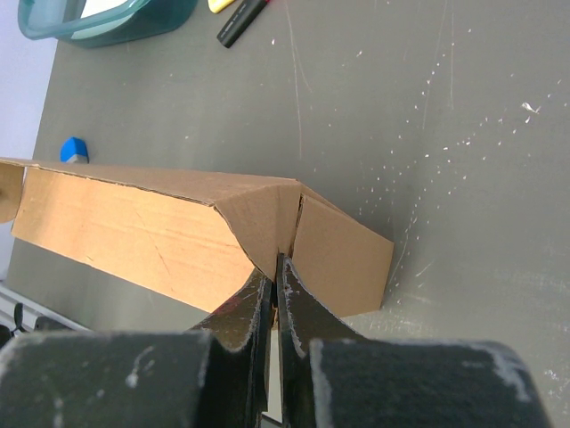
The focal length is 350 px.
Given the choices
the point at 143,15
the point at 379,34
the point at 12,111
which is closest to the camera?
the point at 379,34

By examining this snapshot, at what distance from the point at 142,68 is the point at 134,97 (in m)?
0.047

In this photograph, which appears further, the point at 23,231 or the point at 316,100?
the point at 316,100

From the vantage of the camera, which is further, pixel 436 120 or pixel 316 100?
pixel 316 100

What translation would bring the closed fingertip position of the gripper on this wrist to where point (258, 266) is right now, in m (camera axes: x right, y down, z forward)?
(-0.006, -0.003, -0.023)

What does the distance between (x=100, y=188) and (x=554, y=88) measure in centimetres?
33.7

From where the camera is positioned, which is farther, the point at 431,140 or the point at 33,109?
the point at 33,109

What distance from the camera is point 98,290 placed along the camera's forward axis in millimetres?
504

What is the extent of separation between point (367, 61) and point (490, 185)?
0.166 meters

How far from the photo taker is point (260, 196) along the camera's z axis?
0.132 metres

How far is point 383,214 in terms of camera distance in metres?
0.315

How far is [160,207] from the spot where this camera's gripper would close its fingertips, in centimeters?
8.4

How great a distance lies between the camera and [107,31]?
505 mm

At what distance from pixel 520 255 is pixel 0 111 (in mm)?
827

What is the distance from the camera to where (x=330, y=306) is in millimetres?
204

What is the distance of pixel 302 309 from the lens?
0.295 ft

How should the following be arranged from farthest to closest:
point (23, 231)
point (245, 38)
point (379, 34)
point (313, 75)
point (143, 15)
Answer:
1. point (143, 15)
2. point (245, 38)
3. point (313, 75)
4. point (379, 34)
5. point (23, 231)

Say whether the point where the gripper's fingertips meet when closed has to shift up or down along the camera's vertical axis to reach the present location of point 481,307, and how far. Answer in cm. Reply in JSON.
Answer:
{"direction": "down", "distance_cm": 5.0}

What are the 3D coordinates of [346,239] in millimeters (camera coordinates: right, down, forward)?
(36, 13, 205)

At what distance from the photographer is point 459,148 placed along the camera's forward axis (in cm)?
29.1

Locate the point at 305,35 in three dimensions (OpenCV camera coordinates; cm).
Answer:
(2.3, -20.1, 38.4)

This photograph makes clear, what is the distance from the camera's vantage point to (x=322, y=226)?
175 mm

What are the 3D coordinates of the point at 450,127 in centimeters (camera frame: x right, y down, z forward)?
(14.1, -7.6, 29.7)

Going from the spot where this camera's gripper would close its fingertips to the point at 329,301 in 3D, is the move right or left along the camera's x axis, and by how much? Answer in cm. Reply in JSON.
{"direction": "right", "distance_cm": 2.9}

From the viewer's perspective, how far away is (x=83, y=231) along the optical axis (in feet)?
0.745

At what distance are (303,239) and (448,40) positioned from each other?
262 mm

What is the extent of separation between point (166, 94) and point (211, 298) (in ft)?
1.333
